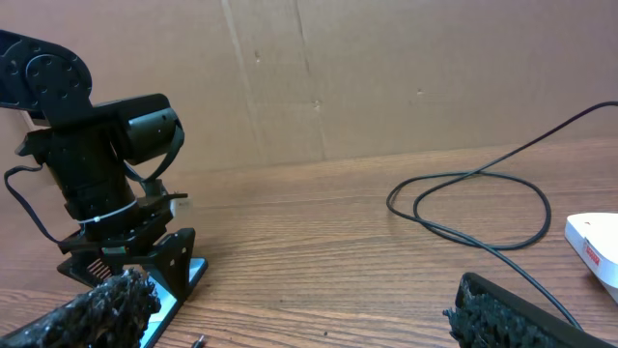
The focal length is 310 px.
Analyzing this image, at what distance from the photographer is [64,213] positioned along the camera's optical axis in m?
0.708

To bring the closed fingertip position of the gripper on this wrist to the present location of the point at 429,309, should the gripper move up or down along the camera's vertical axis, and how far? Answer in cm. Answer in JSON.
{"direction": "down", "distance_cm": 9.1}

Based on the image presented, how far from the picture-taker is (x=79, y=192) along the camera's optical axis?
0.293m

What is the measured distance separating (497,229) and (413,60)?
0.309 m

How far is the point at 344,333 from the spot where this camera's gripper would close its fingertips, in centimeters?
22.3

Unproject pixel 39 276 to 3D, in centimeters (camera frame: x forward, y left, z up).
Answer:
(48.7, 41.9, -16.3)

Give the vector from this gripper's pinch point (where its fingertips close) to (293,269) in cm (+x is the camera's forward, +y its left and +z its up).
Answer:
(28.2, 1.6, -8.1)

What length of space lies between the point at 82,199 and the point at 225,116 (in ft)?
1.345

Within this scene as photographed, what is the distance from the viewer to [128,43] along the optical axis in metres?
0.661

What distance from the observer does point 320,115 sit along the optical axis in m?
0.619

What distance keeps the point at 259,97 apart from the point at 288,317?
0.445 meters

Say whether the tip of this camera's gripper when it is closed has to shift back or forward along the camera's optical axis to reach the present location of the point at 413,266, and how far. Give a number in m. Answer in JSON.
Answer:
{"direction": "forward", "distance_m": 0.244}

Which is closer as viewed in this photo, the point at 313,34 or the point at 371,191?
the point at 371,191

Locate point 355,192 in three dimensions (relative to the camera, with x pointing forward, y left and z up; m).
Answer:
(0.508, -0.080, -0.032)

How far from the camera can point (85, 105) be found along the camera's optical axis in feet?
0.908

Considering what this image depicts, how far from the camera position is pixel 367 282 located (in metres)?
0.332

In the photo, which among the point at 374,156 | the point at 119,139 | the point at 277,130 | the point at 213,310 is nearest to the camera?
the point at 119,139

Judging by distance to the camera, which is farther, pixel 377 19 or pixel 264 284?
pixel 377 19

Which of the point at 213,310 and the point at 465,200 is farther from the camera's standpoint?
the point at 465,200

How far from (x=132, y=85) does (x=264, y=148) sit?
334 millimetres

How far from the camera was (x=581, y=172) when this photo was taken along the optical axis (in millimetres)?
423

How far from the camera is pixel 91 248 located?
0.308m

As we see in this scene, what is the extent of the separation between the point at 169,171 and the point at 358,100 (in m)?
0.507

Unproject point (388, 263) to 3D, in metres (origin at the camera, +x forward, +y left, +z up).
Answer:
(0.351, -0.092, -0.102)

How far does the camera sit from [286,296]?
13.36 inches

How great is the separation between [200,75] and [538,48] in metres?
0.602

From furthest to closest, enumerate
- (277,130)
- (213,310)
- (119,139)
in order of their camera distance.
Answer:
1. (277,130)
2. (213,310)
3. (119,139)
